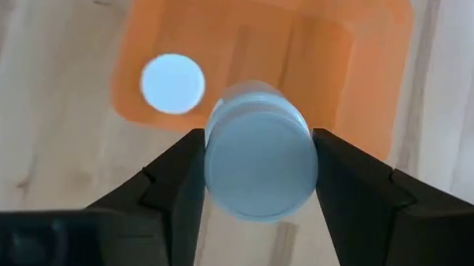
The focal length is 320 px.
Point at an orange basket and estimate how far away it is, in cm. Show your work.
Position in the image: (288, 24)
Endpoints: (129, 18), (399, 82)
Apparent size = √((399 - 129)² + (82 - 18)²) = 277 px
Real size ≈ 24.0 cm
Depth = focal length · real size / apparent size = 320 · 24.0 / 277 = 27.7 cm
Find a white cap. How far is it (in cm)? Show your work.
Position in the image: (173, 82)
Endpoints: (140, 83), (204, 83)
Apparent size = 204 - 140 = 64 px
Real size ≈ 3.8 cm
Depth = focal length · real size / apparent size = 320 · 3.8 / 64 = 19.0 cm
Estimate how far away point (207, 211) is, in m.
0.266
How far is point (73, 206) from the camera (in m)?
0.254
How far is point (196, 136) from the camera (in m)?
0.098
